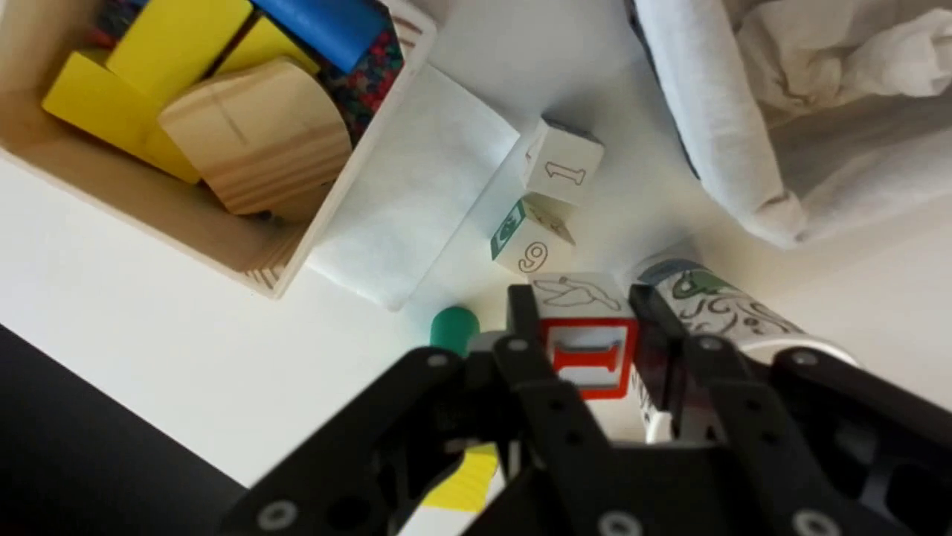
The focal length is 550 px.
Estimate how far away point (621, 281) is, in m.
0.307
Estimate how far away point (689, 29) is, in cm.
18.1
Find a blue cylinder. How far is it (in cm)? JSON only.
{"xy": [327, 30], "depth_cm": 22.1}
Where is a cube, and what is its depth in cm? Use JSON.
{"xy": [587, 353], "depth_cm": 15.5}
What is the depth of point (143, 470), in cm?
66.4
